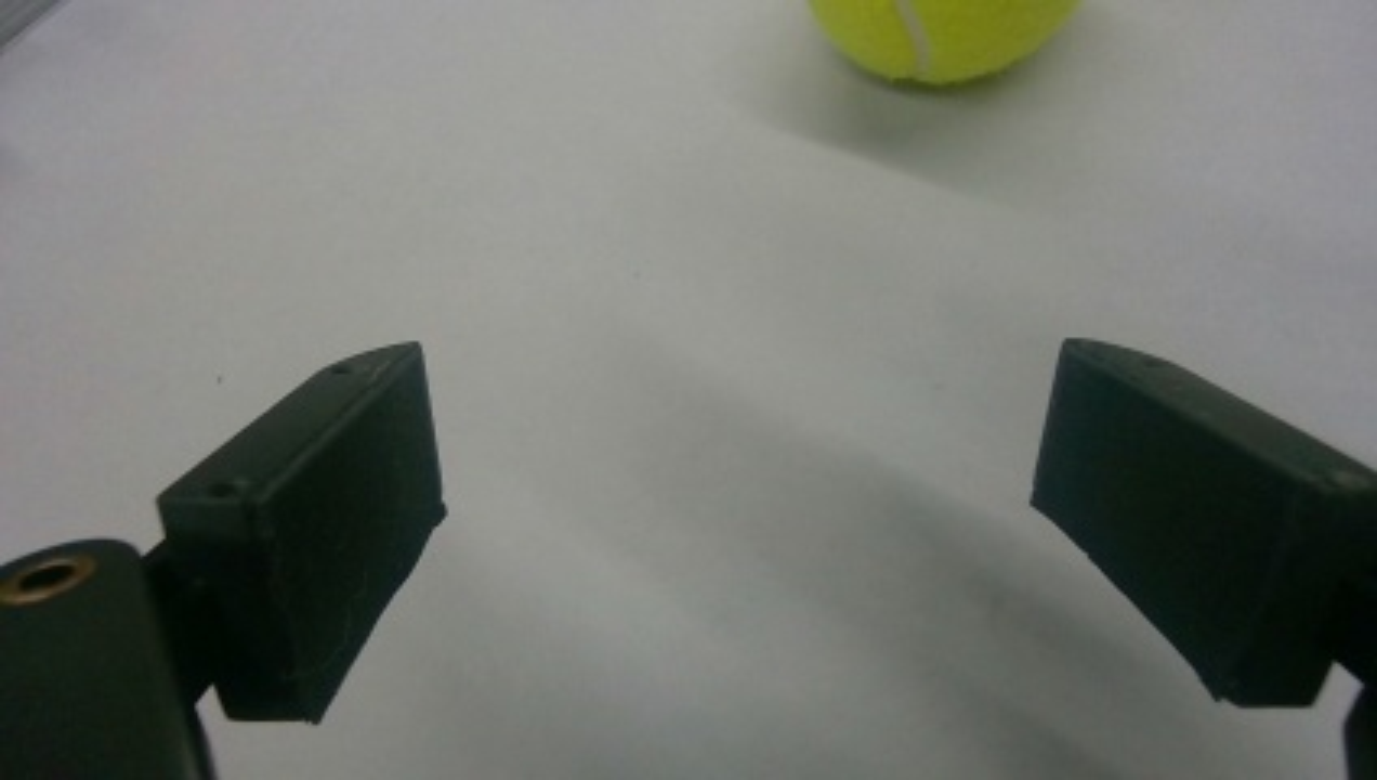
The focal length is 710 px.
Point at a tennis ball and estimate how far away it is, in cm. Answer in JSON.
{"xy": [933, 40], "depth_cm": 14.3}
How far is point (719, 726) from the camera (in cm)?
11.7
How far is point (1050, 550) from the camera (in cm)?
11.8
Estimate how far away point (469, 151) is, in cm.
19.8
